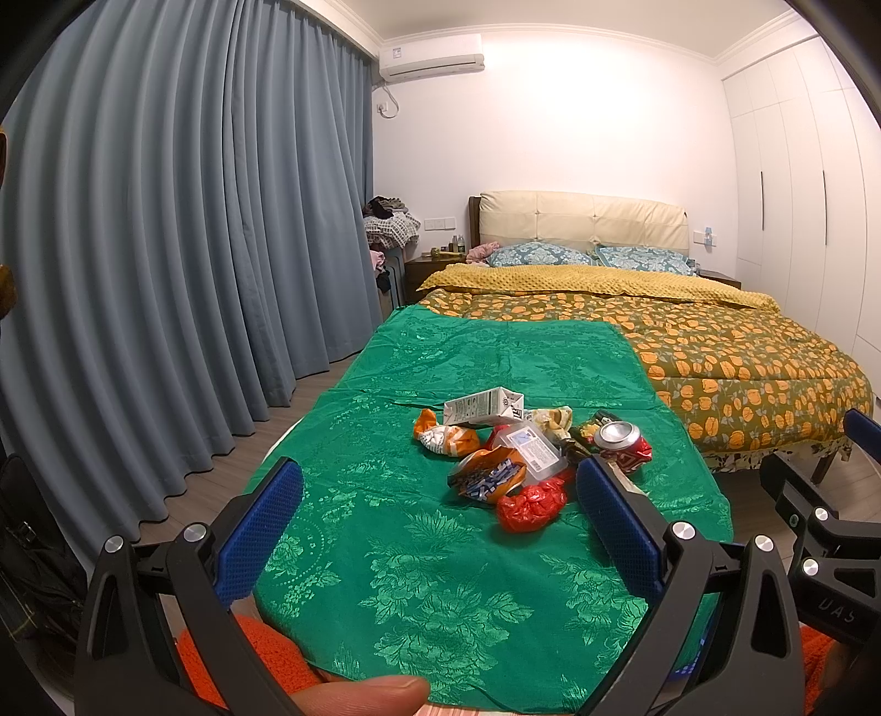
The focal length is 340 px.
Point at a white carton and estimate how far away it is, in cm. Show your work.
Location: (485, 406)
Opposite edges: (479, 391), (486, 426)
Span in the image = sqrt((486 - 479)^2 + (426 - 391)^2) = 36 px
Physical span ≈ 4.8 cm
Distance from the camera = focal length * physical span / span in the image = 340 * 4.8 / 36 = 45.3 cm
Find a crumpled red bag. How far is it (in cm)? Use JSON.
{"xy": [532, 505], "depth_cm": 33.2}
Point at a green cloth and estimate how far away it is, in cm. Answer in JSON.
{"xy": [419, 557], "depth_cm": 31.5}
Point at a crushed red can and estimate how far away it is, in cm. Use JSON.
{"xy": [623, 444], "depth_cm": 38.6}
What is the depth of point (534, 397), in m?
0.59
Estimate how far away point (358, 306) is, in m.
2.07
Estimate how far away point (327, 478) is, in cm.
43.3
